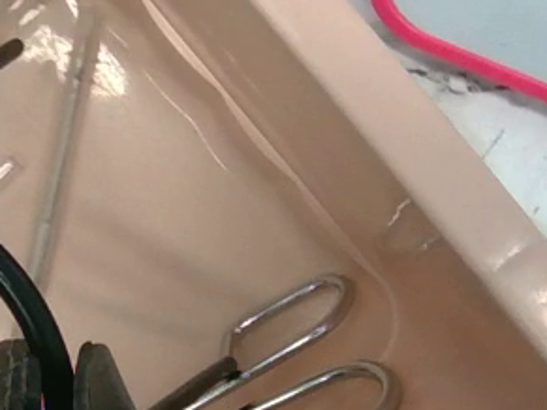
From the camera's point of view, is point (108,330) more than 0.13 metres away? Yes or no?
yes
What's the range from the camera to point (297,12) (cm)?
13 centimetres
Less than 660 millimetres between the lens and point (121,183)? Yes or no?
yes
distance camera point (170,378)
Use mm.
278 millimetres
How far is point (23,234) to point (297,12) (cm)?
17 centimetres
